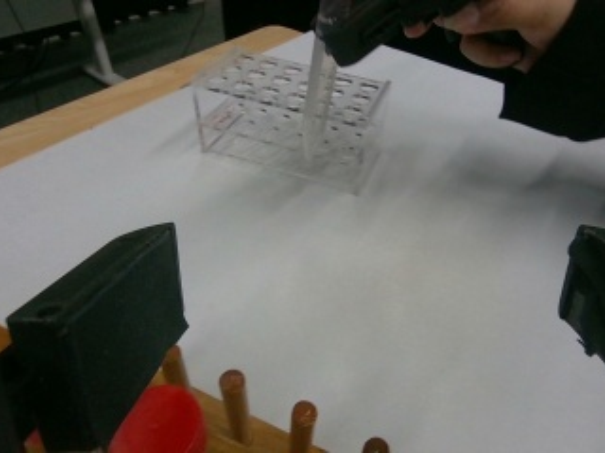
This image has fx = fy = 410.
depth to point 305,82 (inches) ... 14
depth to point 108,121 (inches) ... 17
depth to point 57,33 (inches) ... 78
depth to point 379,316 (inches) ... 11
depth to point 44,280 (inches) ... 11
